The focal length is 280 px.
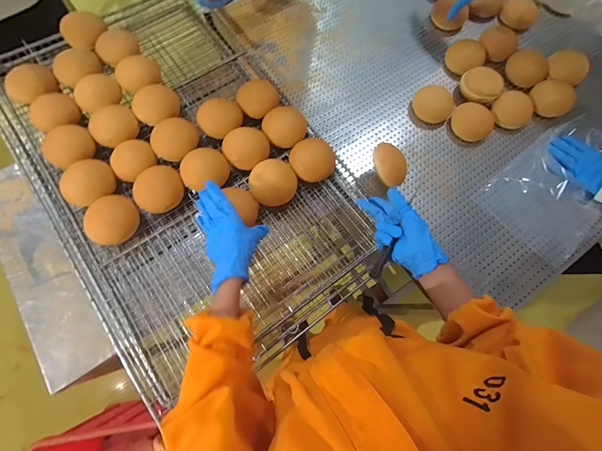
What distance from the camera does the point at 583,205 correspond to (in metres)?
0.628

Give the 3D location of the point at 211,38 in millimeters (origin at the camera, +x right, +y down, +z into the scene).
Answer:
(-237, -498, 746)

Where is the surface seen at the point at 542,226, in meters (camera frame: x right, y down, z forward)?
(0.535, 0.001, 0.621)

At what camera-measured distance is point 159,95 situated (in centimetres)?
61.4

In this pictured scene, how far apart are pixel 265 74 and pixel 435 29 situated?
1.673 ft

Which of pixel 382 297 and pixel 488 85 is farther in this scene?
pixel 382 297

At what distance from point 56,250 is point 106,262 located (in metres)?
0.139

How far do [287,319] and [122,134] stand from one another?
53.1 centimetres

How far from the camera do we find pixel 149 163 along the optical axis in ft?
2.010

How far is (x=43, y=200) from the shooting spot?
59.5 cm

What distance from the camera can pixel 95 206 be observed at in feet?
1.765

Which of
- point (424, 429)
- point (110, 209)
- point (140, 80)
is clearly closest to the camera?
point (424, 429)

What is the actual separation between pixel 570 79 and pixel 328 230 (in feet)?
2.564

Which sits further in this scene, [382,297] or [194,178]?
[382,297]

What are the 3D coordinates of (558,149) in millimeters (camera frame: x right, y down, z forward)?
(626, -183, 681)

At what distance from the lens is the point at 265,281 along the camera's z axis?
0.574 metres

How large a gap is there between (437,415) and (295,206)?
1.457 feet

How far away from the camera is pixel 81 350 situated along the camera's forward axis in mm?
549

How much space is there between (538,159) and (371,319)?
0.583m

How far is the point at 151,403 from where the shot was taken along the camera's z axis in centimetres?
50.3

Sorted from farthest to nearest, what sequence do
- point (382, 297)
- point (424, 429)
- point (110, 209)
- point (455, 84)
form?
point (382, 297)
point (455, 84)
point (110, 209)
point (424, 429)

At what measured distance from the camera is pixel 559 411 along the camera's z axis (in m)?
0.183

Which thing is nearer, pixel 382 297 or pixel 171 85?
pixel 171 85
